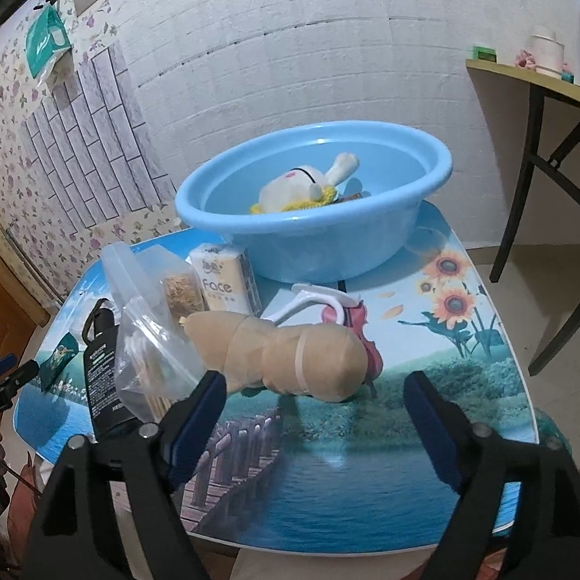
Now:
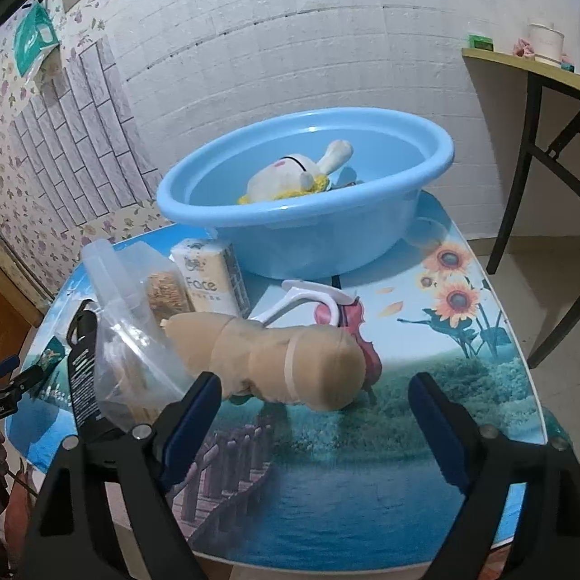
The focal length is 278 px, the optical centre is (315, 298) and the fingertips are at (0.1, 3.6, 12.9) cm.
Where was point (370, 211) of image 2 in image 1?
[374, 222]
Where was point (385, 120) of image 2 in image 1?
[390, 134]
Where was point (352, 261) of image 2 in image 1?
[357, 267]
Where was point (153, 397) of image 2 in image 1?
[170, 388]
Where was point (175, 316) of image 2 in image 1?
[193, 314]
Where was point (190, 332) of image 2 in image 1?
[207, 329]
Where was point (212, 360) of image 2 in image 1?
[229, 354]
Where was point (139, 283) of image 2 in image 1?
[158, 283]
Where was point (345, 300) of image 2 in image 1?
[349, 303]
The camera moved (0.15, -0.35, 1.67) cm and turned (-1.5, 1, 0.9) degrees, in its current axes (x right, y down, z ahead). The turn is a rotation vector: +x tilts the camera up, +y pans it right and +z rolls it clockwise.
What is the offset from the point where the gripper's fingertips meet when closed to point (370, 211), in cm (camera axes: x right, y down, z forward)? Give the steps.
Match in image 1: (374, 222)
Lens distortion: small
With the camera's turn undone = (374, 222) rotated by (1.5, -1, -0.9) degrees = (368, 214)
Shift in y = 214 − 211 = 3 px, too small to triangulate
Estimated depth ≈ 15.5 cm
Right of the camera ≈ 3.3 cm
Down from the camera ≈ -5.1 cm
Offset = (right, down, depth) − fingertips = (3.3, -5.1, 15.5) − (0.1, 3.6, 12.9) = (3.2, -8.7, 2.6) cm
Would the fingertips close on that exact spot? no
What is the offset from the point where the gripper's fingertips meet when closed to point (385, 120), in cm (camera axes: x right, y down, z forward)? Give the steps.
Match in image 1: (390, 134)
Lens distortion: too large to triangulate
Estimated depth ≈ 24.6 cm
Right of the camera ≈ 7.5 cm
Down from the camera ≈ -19.0 cm
Offset = (right, down, depth) − fingertips = (7.5, -19.0, 24.6) − (0.1, 3.6, 12.9) = (7.4, -22.6, 11.7) cm
Would the fingertips close on that exact spot? no
